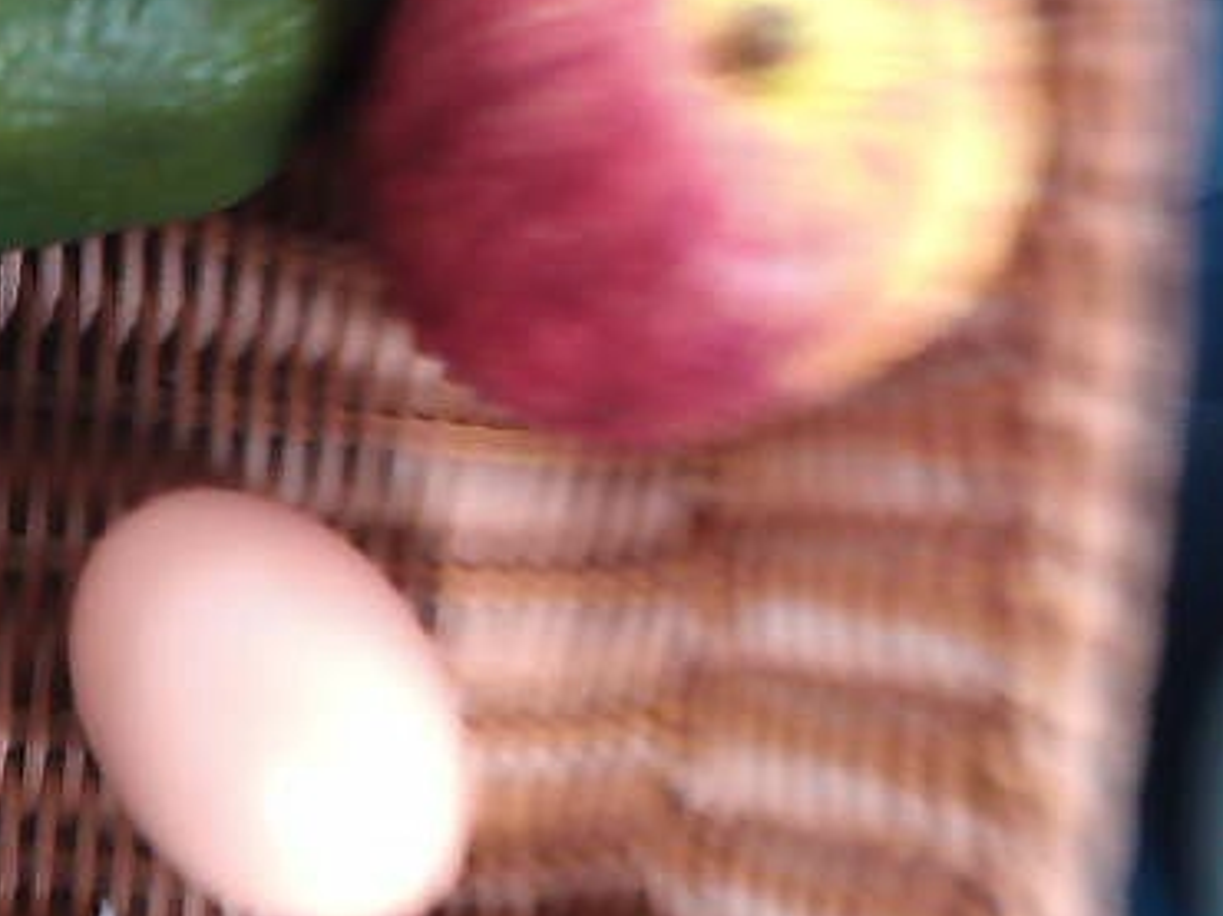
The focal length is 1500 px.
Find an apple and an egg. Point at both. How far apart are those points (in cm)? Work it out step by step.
Apple: at (705, 147), depth ≈ 14.7 cm
Egg: at (272, 719), depth ≈ 17.4 cm
Difference across the image ≈ 7.3 cm
Depth difference = 17.4 − 14.7 = 2.7 cm
Straight-line distance = √(difference across the image² + depth difference²) = √(7.3² + 2.7²) = 7.8 cm
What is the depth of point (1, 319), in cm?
20.2
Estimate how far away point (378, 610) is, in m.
0.18
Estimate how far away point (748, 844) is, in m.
0.22
